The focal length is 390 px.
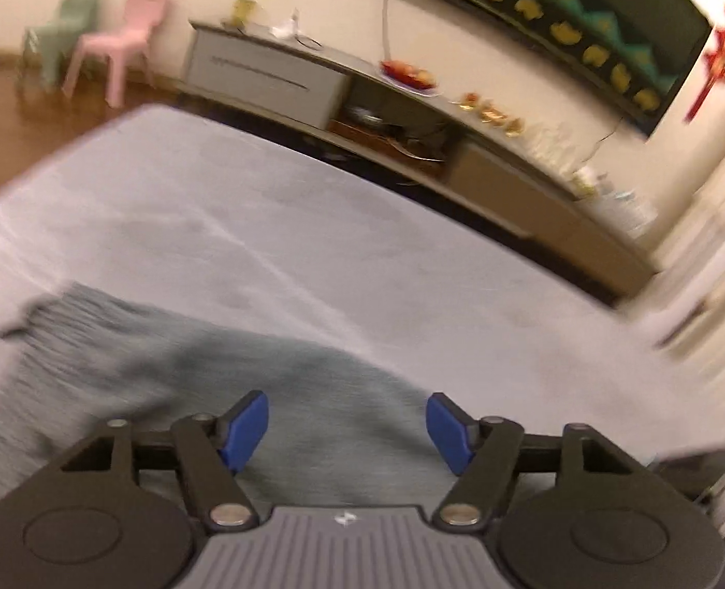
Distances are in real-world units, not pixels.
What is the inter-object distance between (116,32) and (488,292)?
6.543 ft

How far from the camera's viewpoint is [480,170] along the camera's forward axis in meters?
1.34

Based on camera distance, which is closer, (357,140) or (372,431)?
(372,431)

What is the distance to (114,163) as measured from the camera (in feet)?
1.04

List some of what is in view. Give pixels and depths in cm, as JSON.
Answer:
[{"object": "low media cabinet", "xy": [267, 79], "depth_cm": 122.3}]

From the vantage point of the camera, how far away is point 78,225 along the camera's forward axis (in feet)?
0.81

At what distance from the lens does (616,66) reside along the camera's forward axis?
1145mm

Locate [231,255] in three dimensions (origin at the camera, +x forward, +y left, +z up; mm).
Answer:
(296, 104, 32)

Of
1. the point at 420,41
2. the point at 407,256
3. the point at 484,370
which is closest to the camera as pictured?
the point at 484,370

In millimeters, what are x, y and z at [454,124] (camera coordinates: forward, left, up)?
(1406, -372, 682)

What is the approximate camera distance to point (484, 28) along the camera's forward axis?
126.1 cm

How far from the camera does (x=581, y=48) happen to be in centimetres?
114.5

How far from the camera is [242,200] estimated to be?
1.170 ft

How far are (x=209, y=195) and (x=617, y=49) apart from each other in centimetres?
170.7

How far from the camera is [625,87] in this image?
1.19 m

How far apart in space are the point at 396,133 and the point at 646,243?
4.769ft

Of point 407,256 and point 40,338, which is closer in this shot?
point 40,338

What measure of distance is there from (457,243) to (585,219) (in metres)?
1.22
